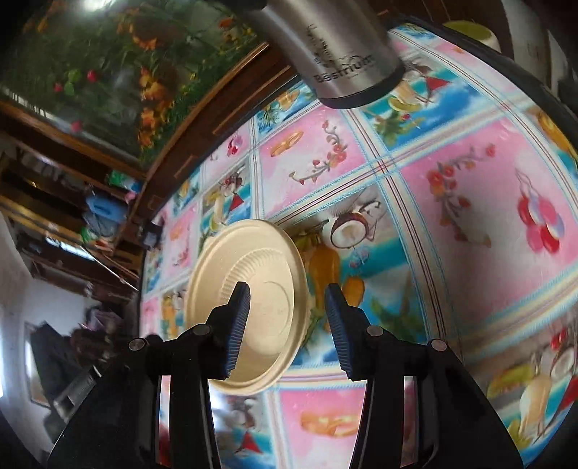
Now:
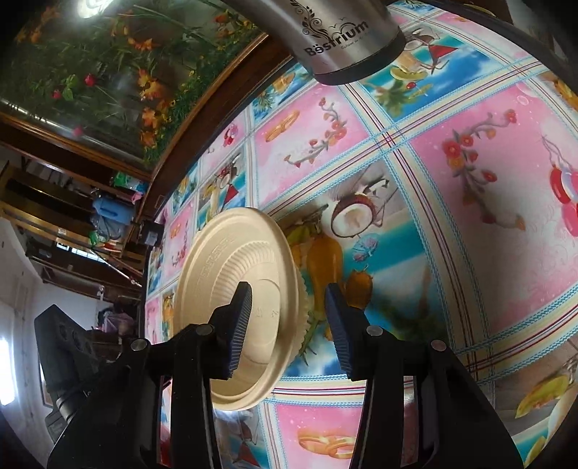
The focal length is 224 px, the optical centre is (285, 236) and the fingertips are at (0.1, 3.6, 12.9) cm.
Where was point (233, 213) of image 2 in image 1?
[247, 224]
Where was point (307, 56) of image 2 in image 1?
[315, 81]
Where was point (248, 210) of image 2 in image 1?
[261, 221]
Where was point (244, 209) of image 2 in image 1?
[257, 220]
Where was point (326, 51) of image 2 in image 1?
[333, 79]
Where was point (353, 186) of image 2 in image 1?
[350, 205]
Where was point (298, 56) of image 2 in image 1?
[303, 75]
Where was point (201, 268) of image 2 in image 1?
[211, 272]
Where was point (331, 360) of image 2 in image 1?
[330, 349]
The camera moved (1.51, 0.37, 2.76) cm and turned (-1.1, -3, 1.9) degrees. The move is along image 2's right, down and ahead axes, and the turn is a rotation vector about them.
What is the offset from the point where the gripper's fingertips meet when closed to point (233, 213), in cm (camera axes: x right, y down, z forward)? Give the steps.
Same point in image 1: (247, 224)
Lens distortion: small
With the camera's turn undone = (247, 224) rotated by (1.1, 3, -1.9) degrees = (258, 221)
Shift in x = 258 - 233 = 25 px
Pixels from centre = 258 - 285 = -27 px
Depth = (focal length × move right - pixels from centre × move ahead) / shift = (224 × 1.51 - (-27) × 2.76) / 25 = (338.24 - (-74.52)) / 25 = 412.76 / 25 = 16.5 cm
Right of the camera = (x - centre x) × depth / focal length = (233 - 285) × 16.5 / 224 = -3.8 cm
Down from the camera = (y - centre y) × depth / focal length = (213 - 236) × 16.5 / 224 = -1.7 cm
Offset = (right, down, depth) - fingertips = (-3.8, -1.7, 16.5) - (0.1, 3.6, 12.9) = (-3.9, -5.3, 3.6) cm
Is that point where the fingertips would close? no
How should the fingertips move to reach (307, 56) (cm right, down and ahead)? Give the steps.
Same point in image 1: (315, 81)
Lens distortion: too large to triangulate
Depth by eye ≈ 16.8 cm
Right of the camera ≈ 2.2 cm
Down from the camera ≈ -17.9 cm
Offset = (right, down, depth) - fingertips = (2.2, -17.9, 16.8) - (0.1, 3.6, 12.9) = (2.1, -21.5, 3.9) cm
Is that point where the fingertips would close? no
